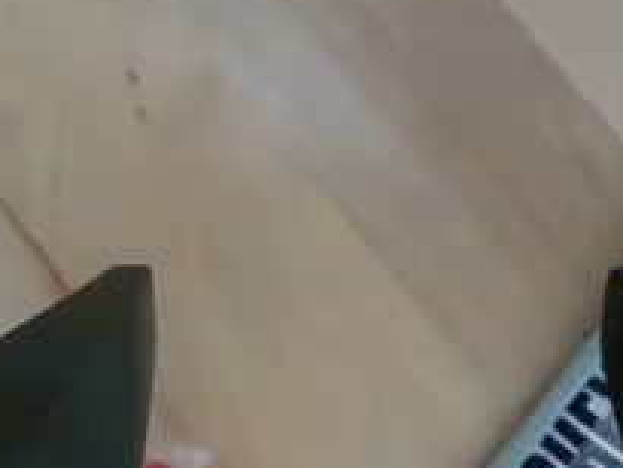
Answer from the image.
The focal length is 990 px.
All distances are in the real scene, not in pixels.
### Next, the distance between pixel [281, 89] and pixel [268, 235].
25 mm.

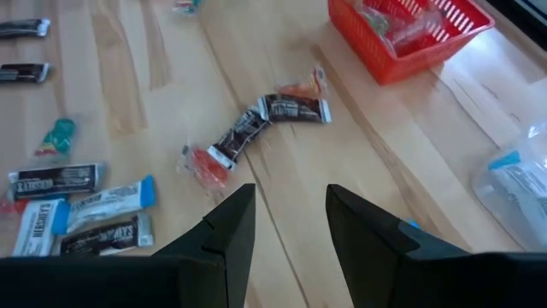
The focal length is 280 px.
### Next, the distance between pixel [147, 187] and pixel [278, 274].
145 mm.

